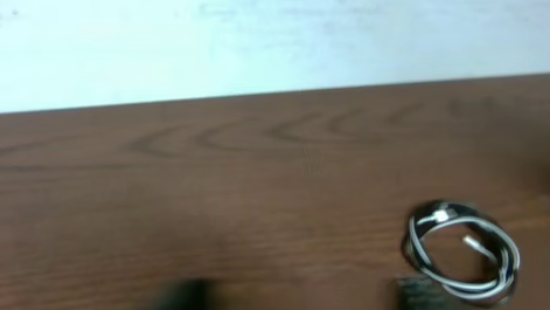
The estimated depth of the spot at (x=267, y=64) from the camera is 613 mm.
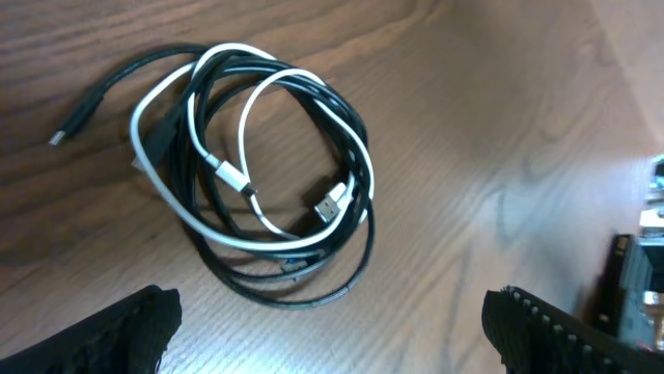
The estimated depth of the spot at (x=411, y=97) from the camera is 293 mm.
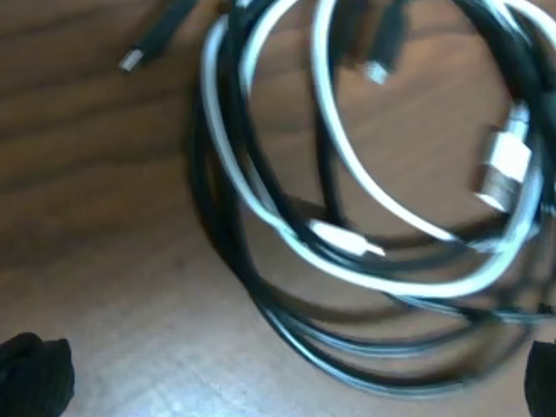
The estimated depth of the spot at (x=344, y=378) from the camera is 178 mm.
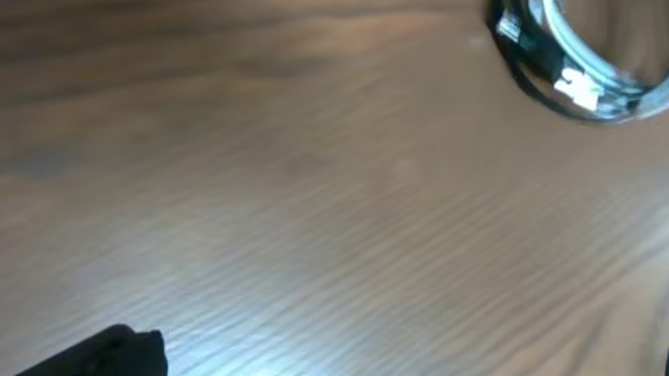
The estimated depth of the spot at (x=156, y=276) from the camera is 202 mm.
